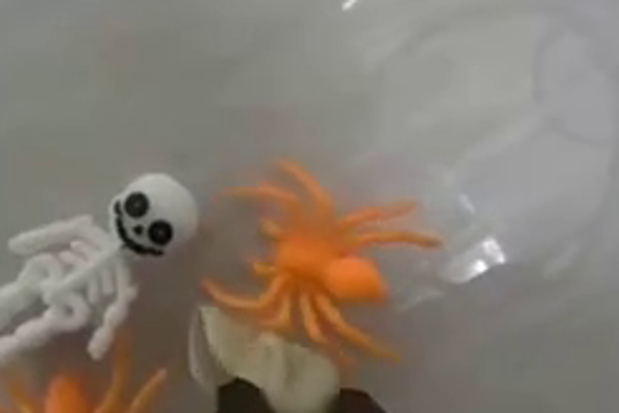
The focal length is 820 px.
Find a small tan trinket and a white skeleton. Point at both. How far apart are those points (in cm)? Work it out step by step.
Small tan trinket: at (265, 358), depth ≈ 10.8 cm
White skeleton: at (74, 275), depth ≈ 10.8 cm
Gap in the image plane ≈ 2.8 cm
Depth gap = 10.8 − 10.8 = 0.0 cm
Distance = √(gap in the image plane² + depth gap²) = √(2.8² + 0.0²) = 2.8 cm
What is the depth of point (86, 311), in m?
0.109
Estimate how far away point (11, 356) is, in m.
0.110
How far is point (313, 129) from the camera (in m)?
0.117
